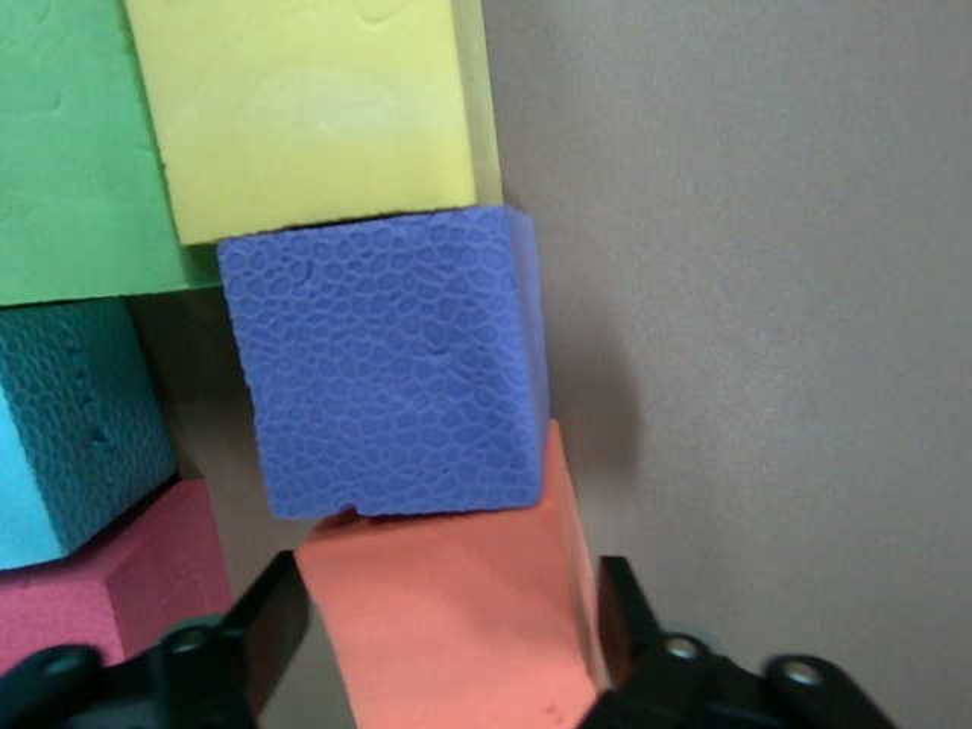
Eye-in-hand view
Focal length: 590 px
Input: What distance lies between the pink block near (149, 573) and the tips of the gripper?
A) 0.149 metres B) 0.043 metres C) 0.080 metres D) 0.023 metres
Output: C) 0.080 metres
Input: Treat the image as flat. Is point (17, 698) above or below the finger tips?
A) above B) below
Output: B) below
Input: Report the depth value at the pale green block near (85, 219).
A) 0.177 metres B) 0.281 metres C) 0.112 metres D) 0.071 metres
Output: C) 0.112 metres
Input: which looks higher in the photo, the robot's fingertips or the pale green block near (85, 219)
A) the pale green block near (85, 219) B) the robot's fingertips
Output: A) the pale green block near (85, 219)
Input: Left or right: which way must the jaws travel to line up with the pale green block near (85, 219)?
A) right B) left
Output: B) left
